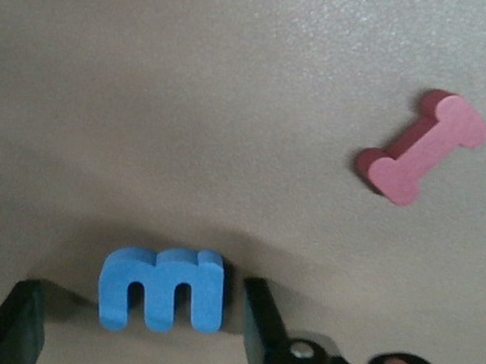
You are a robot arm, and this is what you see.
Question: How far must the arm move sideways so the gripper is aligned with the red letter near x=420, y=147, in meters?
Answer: Right by 0.076 meters.

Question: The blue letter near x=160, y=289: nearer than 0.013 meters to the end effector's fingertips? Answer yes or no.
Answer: No.

